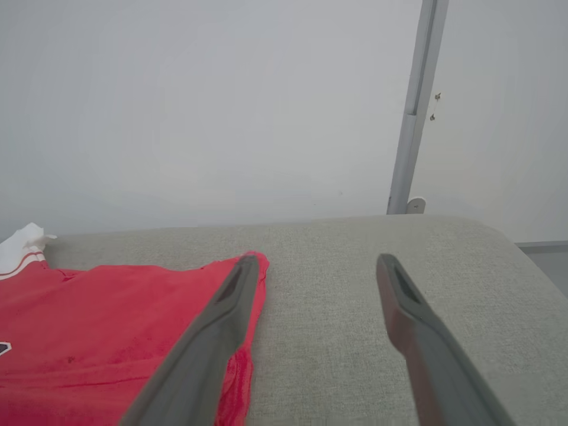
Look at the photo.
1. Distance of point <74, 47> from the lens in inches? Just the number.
16.4
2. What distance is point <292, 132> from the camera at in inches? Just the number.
19.6
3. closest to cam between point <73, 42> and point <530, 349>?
point <530, 349>
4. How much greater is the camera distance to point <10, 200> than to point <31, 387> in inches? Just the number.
12.4
